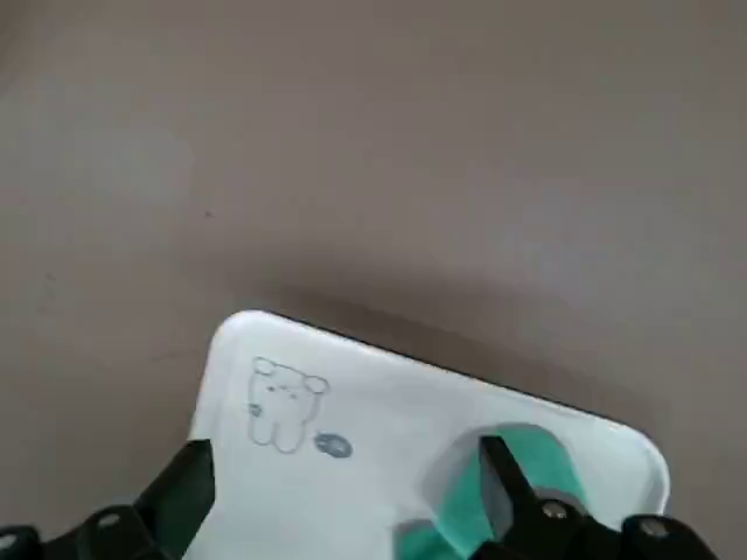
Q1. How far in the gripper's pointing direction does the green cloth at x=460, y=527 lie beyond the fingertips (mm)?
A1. About 99mm

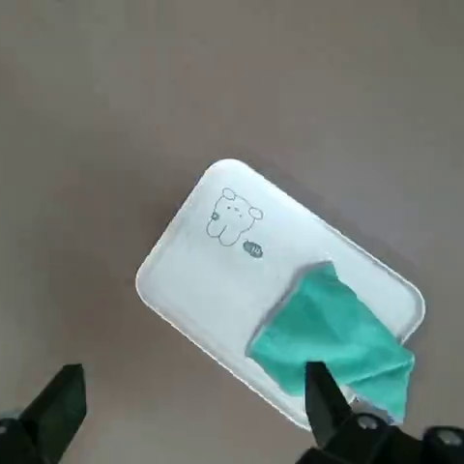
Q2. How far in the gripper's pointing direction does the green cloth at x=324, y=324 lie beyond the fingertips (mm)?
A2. About 254mm

